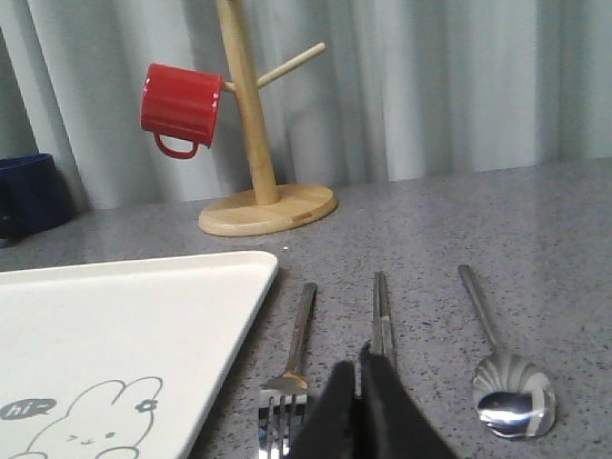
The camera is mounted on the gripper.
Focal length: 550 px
**Question:** If the fork handle at (309, 289) were picked up and set down right beside the spoon at (514, 395), would it have moved mostly toward the camera or away from the camera?
**Answer:** toward the camera

**Question:** From the camera's view, which side of the fork handle at (309, 289) faces away from the spoon at (514, 395), left or right, so a sideways reach there won't hit the spoon at (514, 395)?
**Answer:** left

**Question:** After a quarter turn to the left, which edge would the spoon at (514, 395) be closer to, the top or bottom?
**Answer:** top

